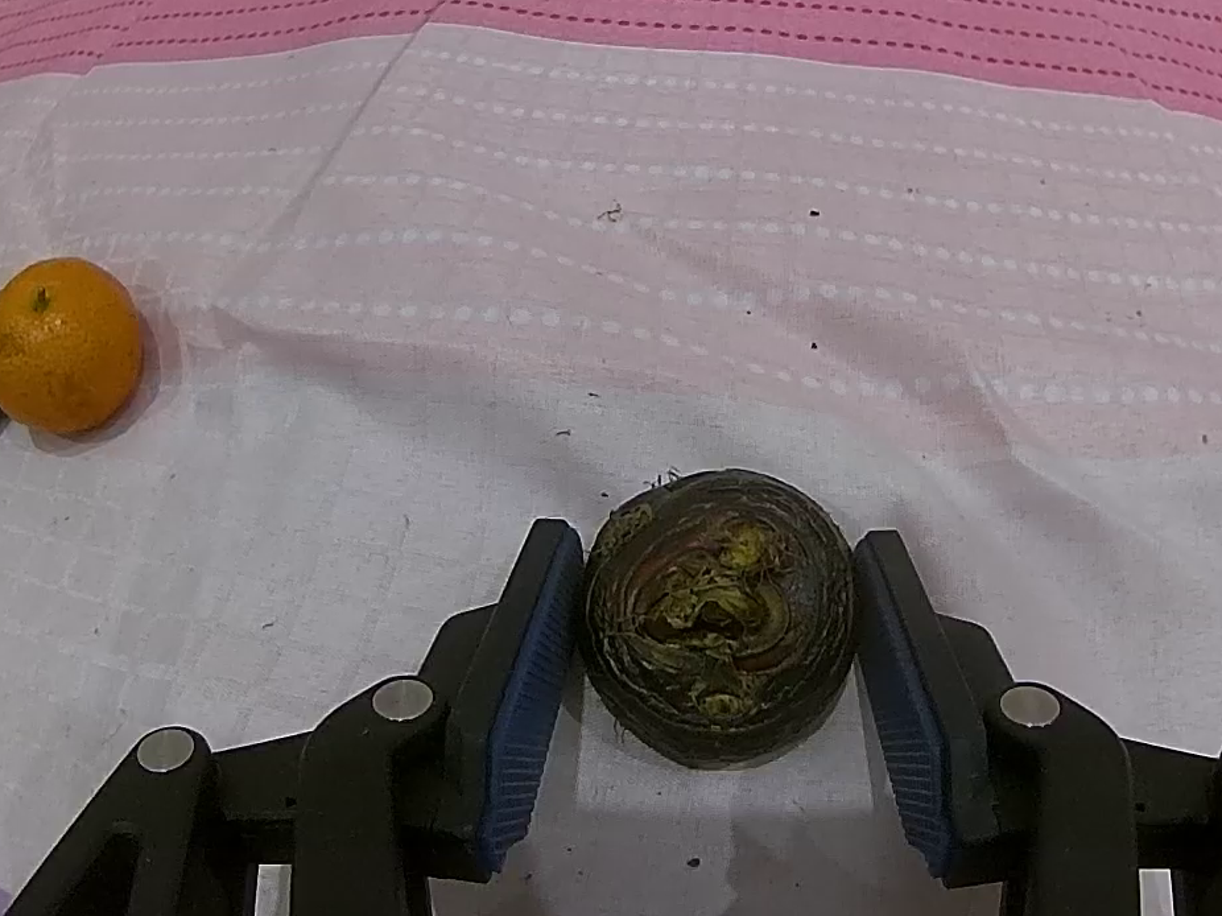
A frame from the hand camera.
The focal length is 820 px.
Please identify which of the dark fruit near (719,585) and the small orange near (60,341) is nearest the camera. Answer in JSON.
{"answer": "dark fruit"}

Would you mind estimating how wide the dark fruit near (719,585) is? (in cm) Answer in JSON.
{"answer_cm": 3.6}

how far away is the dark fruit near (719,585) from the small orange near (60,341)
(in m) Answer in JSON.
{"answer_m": 0.131}

